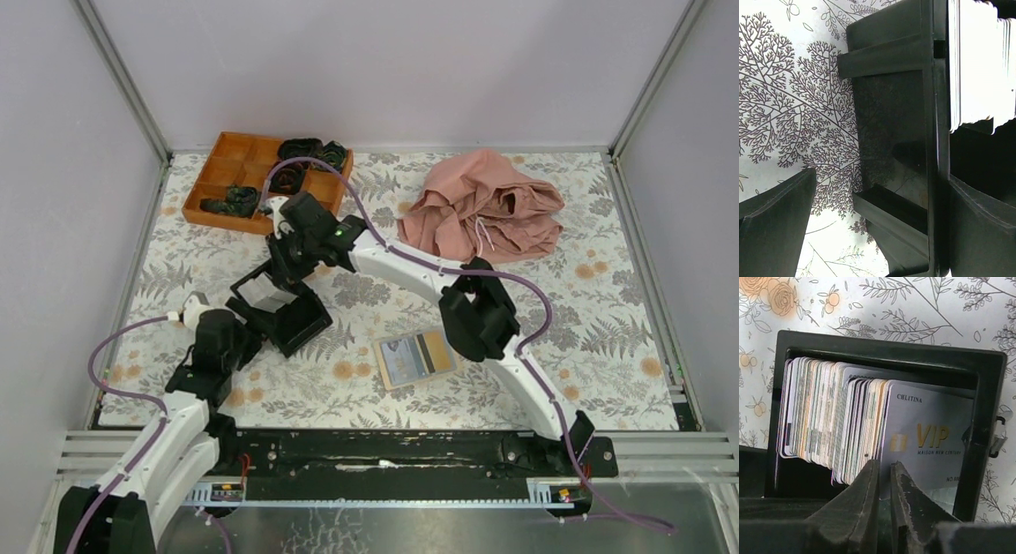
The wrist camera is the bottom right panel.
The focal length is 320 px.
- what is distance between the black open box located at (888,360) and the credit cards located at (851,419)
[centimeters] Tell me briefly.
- 3.3 cm
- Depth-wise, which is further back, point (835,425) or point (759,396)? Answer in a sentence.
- Point (759,396) is further.
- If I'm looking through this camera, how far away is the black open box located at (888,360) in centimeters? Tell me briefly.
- Roughly 14.9 cm from the viewpoint.
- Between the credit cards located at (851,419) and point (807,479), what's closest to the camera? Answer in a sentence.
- It's the credit cards located at (851,419).
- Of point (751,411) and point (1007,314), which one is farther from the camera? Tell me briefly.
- Point (751,411), by depth.
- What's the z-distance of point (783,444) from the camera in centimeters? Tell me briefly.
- Around 17.7 cm.
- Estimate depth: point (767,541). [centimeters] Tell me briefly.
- Depth: 3.2 cm.
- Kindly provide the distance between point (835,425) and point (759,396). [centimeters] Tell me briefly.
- approx 15.6 cm
